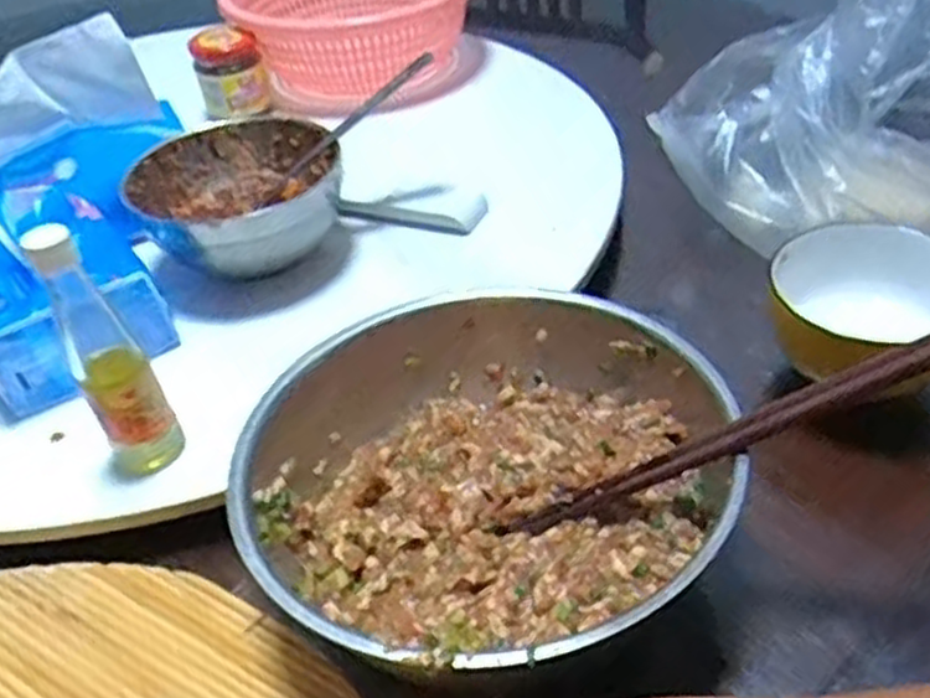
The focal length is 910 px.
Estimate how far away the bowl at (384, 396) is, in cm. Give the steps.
Opposite edges: (227, 481), (750, 478)
Physical size ≈ 24.6 cm
Apparent size = √((750 − 227)² + (481 − 478)²) = 523 px
Distance = focal length × physical size ÷ apparent size = 910 × 24.6 ÷ 523 = 42.8 cm
